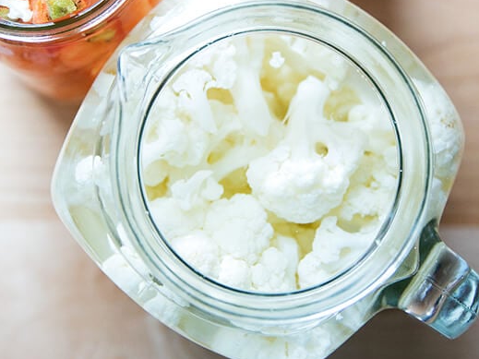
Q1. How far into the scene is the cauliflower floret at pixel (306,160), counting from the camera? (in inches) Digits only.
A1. 18.8

